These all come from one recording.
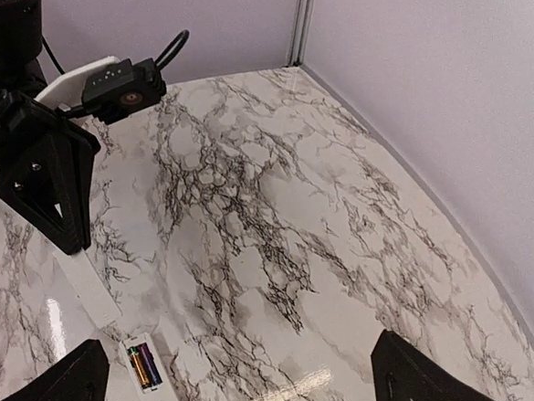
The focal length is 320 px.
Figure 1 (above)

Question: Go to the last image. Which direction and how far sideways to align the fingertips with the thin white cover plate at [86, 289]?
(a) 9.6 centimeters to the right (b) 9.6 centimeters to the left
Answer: b

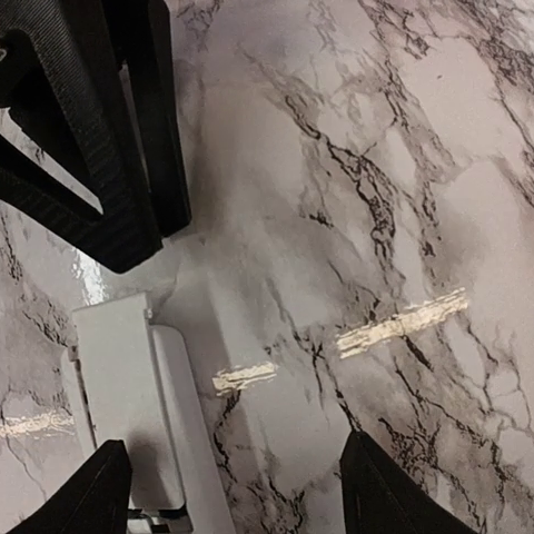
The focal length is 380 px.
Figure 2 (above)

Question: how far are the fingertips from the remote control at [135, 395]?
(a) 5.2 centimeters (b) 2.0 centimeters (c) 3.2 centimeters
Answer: c

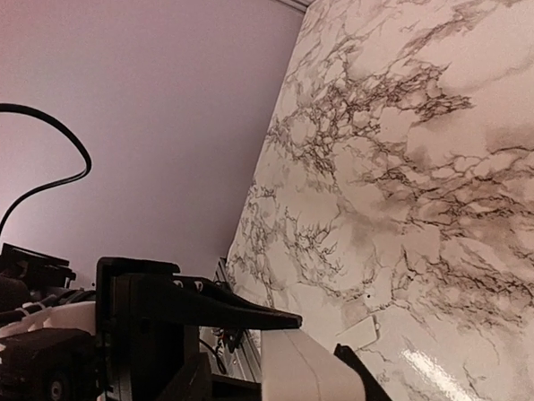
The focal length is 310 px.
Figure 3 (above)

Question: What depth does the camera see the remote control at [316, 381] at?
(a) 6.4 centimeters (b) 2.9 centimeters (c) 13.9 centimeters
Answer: a

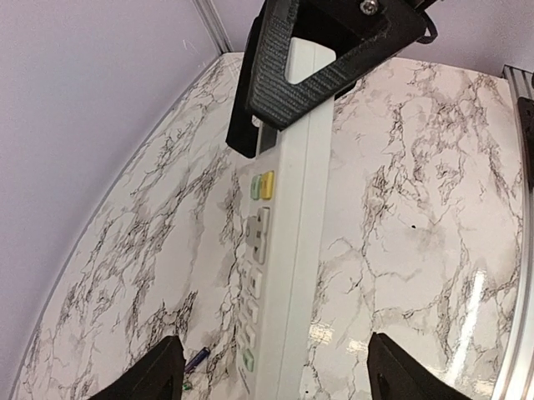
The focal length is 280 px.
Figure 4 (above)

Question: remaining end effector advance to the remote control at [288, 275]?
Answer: 0.8 centimeters

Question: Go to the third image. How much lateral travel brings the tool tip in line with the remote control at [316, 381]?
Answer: 1.0 centimeters to the right

